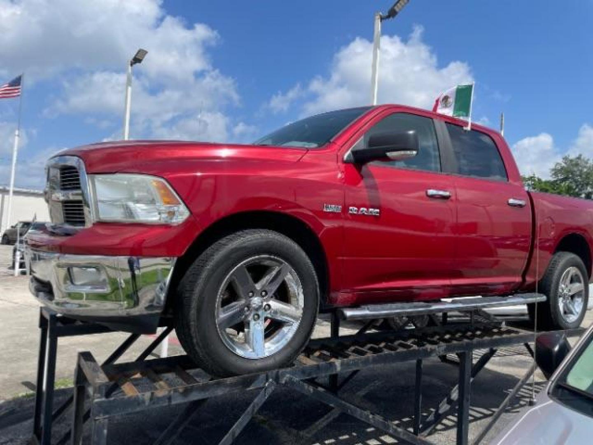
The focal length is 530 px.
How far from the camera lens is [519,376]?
6.95m

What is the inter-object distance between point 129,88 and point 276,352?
6771mm

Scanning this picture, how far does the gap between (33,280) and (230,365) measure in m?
1.35

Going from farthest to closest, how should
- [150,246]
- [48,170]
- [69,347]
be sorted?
[69,347]
[48,170]
[150,246]

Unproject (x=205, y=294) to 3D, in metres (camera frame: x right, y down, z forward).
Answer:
(-0.47, 0.37, 2.73)

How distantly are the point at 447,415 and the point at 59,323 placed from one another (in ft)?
11.2

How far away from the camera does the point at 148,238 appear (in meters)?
2.63

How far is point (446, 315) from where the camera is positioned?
5582 millimetres

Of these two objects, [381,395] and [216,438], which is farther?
[381,395]

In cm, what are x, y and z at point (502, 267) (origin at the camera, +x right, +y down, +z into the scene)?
(173, 38, 446)

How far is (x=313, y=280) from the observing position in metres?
3.13

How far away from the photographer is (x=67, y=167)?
2979 mm

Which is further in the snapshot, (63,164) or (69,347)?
(69,347)

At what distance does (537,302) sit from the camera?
4719mm

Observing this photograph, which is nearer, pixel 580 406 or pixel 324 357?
pixel 580 406

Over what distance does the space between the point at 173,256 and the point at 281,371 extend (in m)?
0.94

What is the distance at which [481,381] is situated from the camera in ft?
21.9

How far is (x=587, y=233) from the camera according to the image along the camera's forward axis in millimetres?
5320

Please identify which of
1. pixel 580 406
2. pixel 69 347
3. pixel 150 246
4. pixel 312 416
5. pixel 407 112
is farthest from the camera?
pixel 69 347

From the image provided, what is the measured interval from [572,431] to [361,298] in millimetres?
1749

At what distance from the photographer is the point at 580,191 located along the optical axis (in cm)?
5022

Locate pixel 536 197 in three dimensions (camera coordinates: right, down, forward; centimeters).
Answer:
(217, -23, 481)

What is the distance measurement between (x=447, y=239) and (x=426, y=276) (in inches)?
12.3
